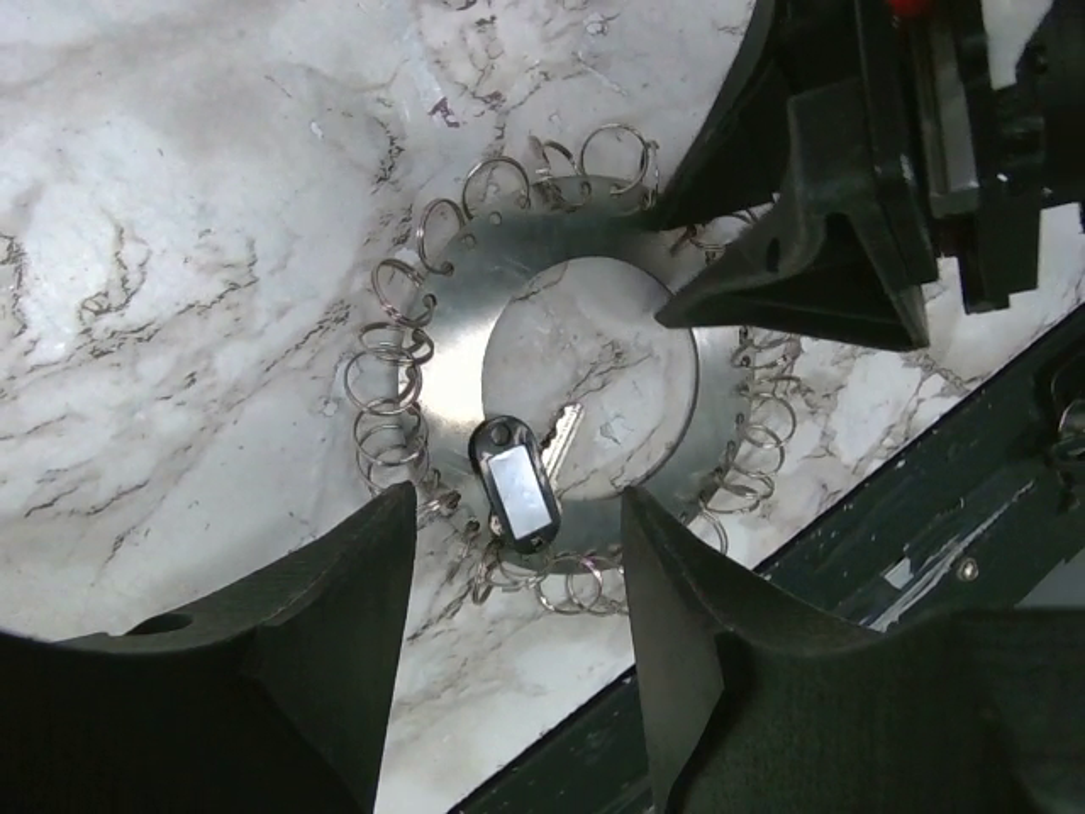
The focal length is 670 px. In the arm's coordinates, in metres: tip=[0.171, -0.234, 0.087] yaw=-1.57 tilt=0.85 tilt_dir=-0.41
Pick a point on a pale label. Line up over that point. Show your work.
Pale label: at (512, 484)
Spot straight below the gripper: (434, 448)
Error right in the picture ≈ 0.026 m
Error up in the picture ≈ -0.013 m
Picture right, in the arm's axes = (cos(yaw), sin(yaw)) = (cos(-1.57), sin(-1.57)) = (0.001, -1.000)
Picture up, in the arm's axes = (-sin(yaw), cos(yaw)) = (1.000, 0.001)
Move = error right × picture right + error up × picture up = 0.026 × (0.001, -1.000) + (-0.013) × (1.000, 0.001) = (-0.013, -0.026) m
New position = tip + move = (0.171, -0.234) + (-0.013, -0.026) = (0.158, -0.260) m
Length of the move = √((-0.013)² + (-0.026)²) = 0.029 m
Lined up to begin with (within 0.02 m)? 0.029 ≥ 0.02, so no
